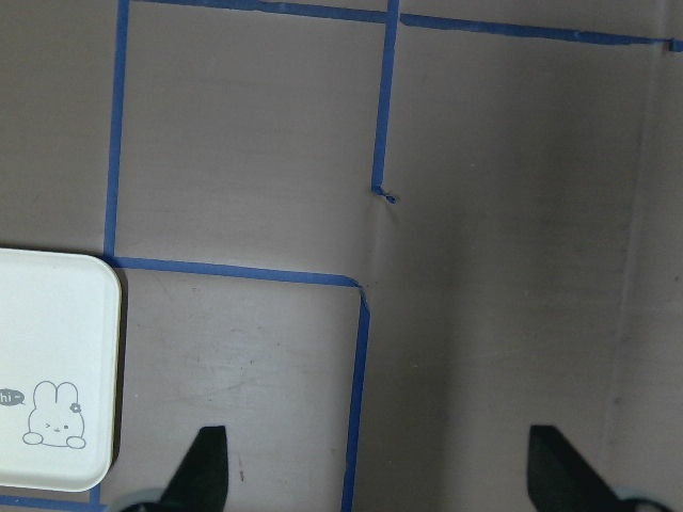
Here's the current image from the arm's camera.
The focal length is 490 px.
The camera is separated from the spot at <276, 371> by 46.6 centimetres.
The z-distance from the camera to the spot at <348, 60> is 44.7 centimetres.
Looking through the camera, the spot at <22, 171> is about 45.3 centimetres away.
The photo places the spot at <487, 374> at a depth of 46.7 centimetres.
Going straight from the spot at <276, 371> to the spot at <239, 298> covers 7.8 centimetres.
The distance between the camera and the spot at <239, 298> comes out to 46.1 centimetres.
